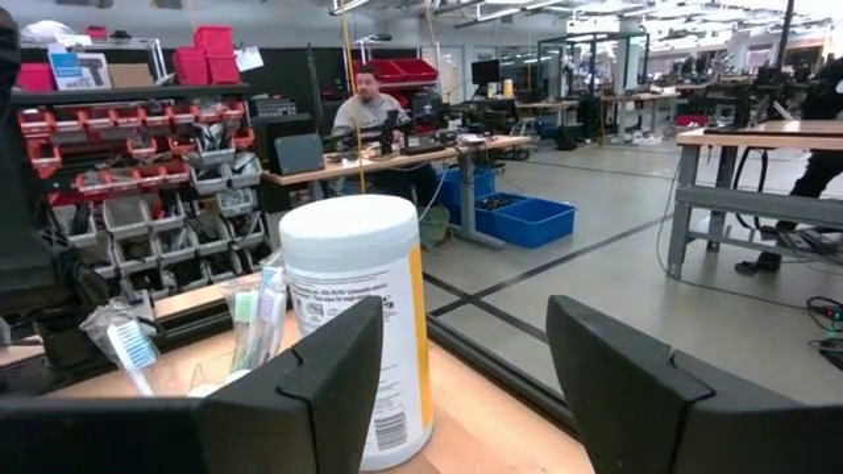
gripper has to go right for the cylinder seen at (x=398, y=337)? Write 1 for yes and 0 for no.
0
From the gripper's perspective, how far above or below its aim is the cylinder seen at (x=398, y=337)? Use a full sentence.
Measured in the wrist cam image, the cylinder seen at (x=398, y=337)'s vertical distance from the end effector's aim line is 12 cm down.
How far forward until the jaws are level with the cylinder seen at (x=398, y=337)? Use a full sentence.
In the pointing direction, the distance still to close between the jaws and the cylinder seen at (x=398, y=337) is 18 cm.
